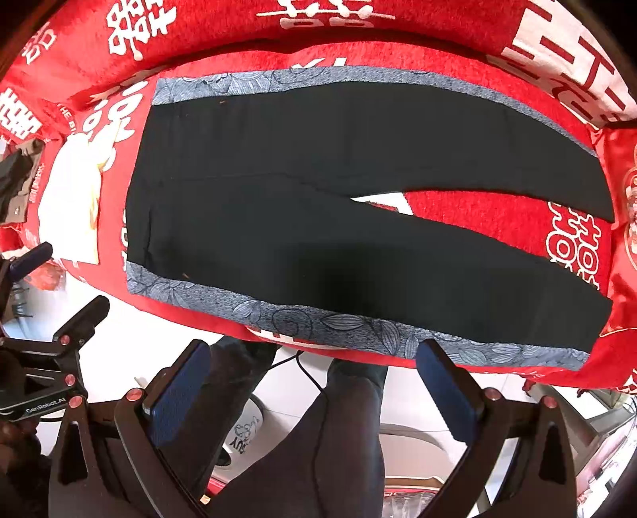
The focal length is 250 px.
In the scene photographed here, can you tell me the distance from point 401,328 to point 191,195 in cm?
29.2

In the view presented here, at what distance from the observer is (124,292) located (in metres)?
0.351

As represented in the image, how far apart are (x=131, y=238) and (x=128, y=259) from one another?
3.4cm

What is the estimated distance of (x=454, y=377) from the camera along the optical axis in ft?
0.246

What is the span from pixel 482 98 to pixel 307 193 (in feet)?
0.898

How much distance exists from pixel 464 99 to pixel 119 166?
1.809 ft

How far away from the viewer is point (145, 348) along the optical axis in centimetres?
90.1

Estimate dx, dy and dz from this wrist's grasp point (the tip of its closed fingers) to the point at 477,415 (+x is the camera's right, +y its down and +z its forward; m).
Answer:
(0.051, 0.010, -0.074)

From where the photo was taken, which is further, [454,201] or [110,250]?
[110,250]

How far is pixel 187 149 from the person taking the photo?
0.897ft

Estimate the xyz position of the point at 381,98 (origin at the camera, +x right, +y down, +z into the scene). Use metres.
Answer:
(0.081, -0.203, 0.230)

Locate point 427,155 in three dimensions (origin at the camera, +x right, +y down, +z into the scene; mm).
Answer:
(123, -122, 222)

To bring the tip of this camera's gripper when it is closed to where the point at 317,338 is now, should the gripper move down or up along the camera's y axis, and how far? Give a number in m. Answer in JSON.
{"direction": "down", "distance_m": 0.041}

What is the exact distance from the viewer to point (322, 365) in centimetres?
76.9

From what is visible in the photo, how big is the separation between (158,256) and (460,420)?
1.154ft

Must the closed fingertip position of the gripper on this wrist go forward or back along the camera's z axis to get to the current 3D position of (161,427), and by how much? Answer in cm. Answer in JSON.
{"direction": "back", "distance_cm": 7.0}

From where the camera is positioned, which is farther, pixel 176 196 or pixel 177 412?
pixel 176 196

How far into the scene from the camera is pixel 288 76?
0.258 m

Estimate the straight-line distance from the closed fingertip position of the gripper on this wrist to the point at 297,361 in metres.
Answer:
0.690

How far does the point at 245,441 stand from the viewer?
631mm

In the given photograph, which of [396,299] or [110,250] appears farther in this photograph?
[110,250]

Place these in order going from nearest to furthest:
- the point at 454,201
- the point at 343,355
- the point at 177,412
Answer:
the point at 177,412 < the point at 454,201 < the point at 343,355

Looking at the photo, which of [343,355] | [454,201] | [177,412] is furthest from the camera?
[343,355]

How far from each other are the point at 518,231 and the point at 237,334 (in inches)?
16.18

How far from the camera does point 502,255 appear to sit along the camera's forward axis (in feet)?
0.684

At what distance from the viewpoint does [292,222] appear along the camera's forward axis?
0.253 m

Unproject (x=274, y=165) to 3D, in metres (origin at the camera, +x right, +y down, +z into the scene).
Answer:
(-0.042, -0.117, 0.256)
